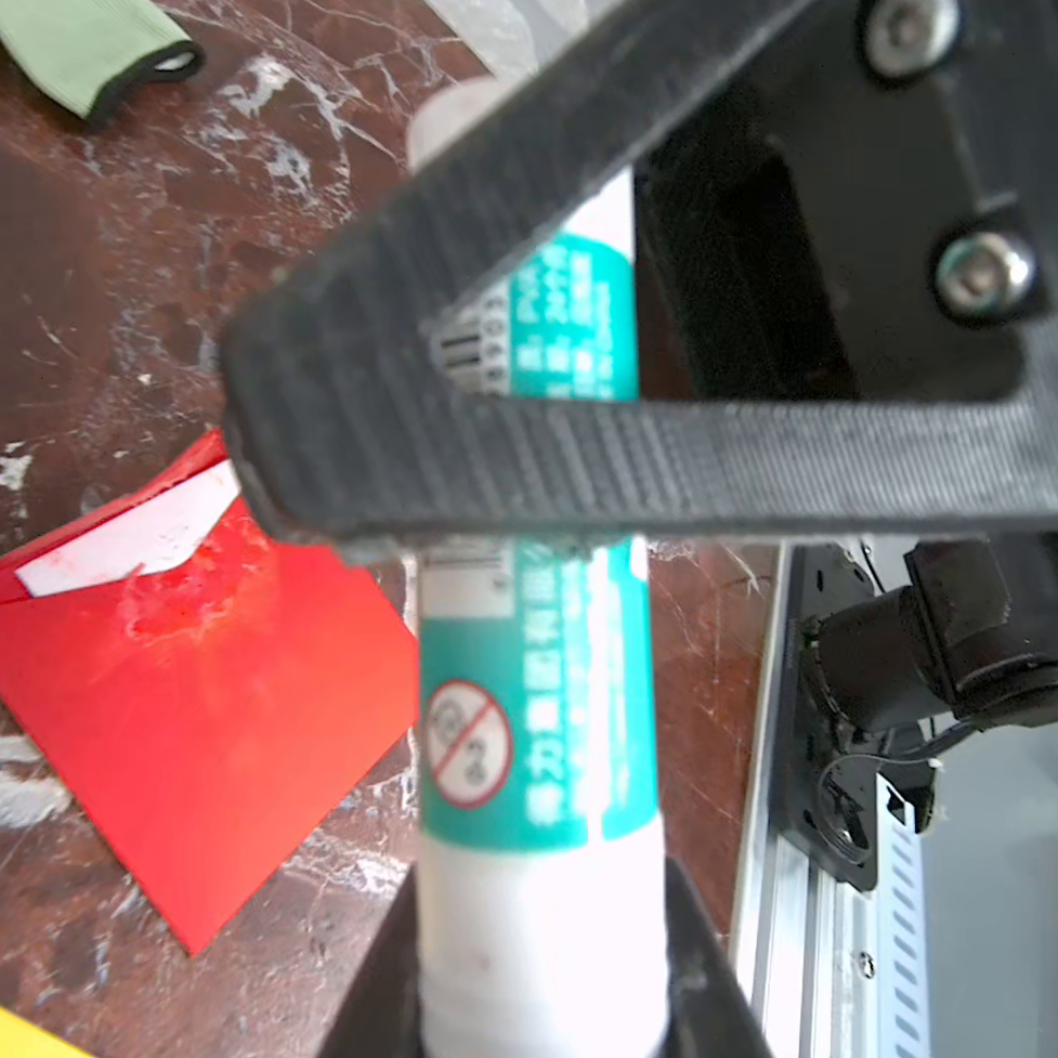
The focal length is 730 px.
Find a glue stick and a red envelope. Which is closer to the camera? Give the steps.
Glue stick: pixel (543, 935), depth ≈ 6.2 cm
Red envelope: pixel (210, 687), depth ≈ 22.1 cm
Compare the depths: 6.2 < 22.1
Answer: glue stick
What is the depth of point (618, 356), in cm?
6.7
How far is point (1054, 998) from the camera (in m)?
0.428
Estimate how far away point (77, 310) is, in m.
0.250
